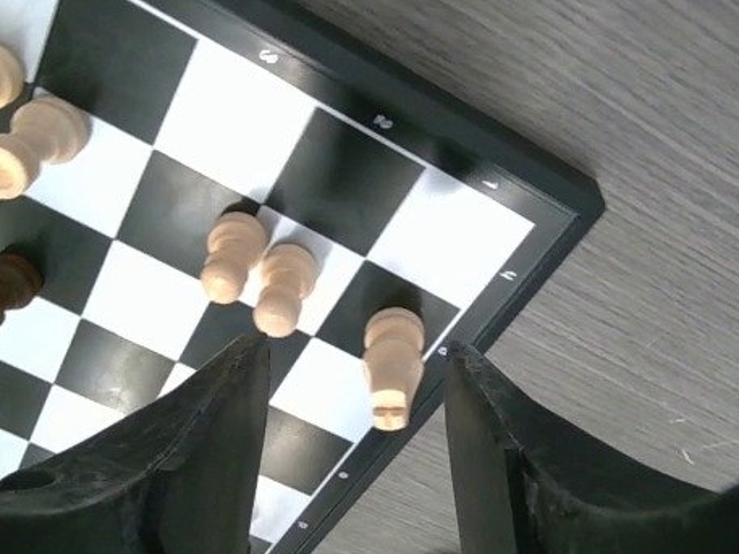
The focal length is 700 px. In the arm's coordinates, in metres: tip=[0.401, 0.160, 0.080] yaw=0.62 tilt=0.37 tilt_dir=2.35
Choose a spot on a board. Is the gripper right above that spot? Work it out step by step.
Board: at (259, 118)
Where the gripper would land: (366, 246)
Error right in the picture ≈ -0.026 m
Error up in the picture ≈ 0.036 m
Picture right, in the arm's axes = (cos(yaw), sin(yaw)) = (cos(0.62), sin(0.62)) = (0.814, 0.581)
Picture up, in the arm's axes = (-sin(yaw), cos(yaw)) = (-0.581, 0.814)
Move = error right × picture right + error up × picture up = -0.026 × (0.814, 0.581) + 0.036 × (-0.581, 0.814) = (-0.042, 0.014) m
Goal = tip + move = (0.401, 0.160) + (-0.042, 0.014) = (0.359, 0.174) m
Length of the move = √((-0.042)² + 0.014²) = 0.044 m
Lined up (within 0.02 m)? 0.044 ≥ 0.02, so no
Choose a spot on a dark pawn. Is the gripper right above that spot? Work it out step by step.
Dark pawn: at (7, 280)
Where the gripper would land: (366, 246)
Error right in the picture ≈ -0.100 m
Error up in the picture ≈ -0.010 m
Picture right, in the arm's axes = (cos(yaw), sin(yaw)) = (cos(0.62), sin(0.62)) = (0.814, 0.581)
Picture up, in the arm's axes = (-sin(yaw), cos(yaw)) = (-0.581, 0.814)
Move = error right × picture right + error up × picture up = -0.100 × (0.814, 0.581) + (-0.010) × (-0.581, 0.814) = (-0.076, -0.066) m
Goal = tip + move = (0.401, 0.160) + (-0.076, -0.066) = (0.325, 0.094) m
Length of the move = √((-0.076)² + (-0.066)²) = 0.101 m
Lined up (within 0.02 m)? 0.101 ≥ 0.02, so no
